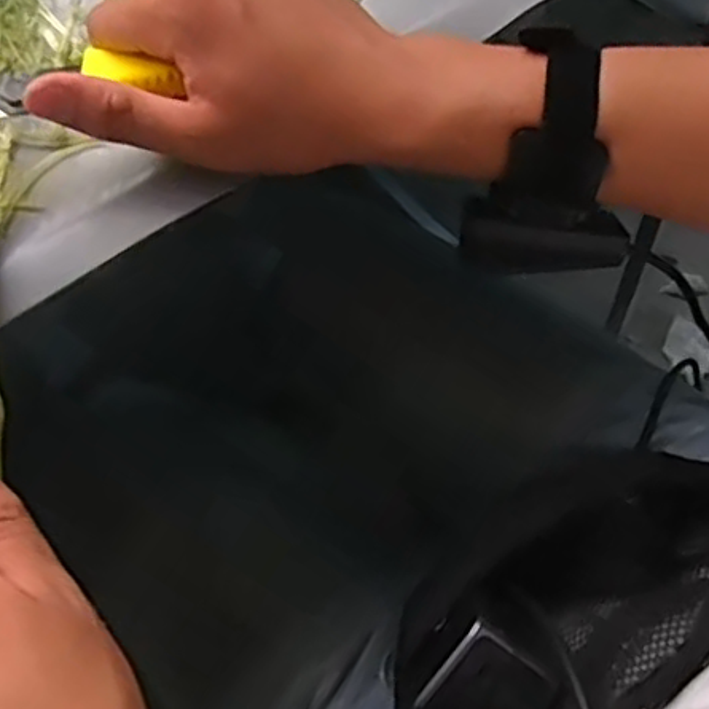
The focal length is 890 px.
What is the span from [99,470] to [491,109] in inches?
15.78

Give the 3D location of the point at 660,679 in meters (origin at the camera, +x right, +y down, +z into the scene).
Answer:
(0.117, 0.123, 0.340)

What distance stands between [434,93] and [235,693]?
42.4cm

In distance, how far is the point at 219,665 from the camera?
613 mm

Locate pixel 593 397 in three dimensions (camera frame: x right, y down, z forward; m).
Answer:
(0.153, 0.027, 0.560)

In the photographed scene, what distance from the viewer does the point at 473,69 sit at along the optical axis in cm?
33.3

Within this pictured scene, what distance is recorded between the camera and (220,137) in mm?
335

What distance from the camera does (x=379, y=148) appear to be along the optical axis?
33.5 cm

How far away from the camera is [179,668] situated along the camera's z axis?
600mm

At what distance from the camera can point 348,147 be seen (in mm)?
337

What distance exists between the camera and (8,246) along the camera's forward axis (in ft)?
1.169

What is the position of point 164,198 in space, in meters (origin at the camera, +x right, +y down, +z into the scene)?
(-0.076, -0.064, 0.363)

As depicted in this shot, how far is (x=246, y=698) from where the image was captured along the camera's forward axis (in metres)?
0.586

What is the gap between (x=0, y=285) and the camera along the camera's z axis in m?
0.349
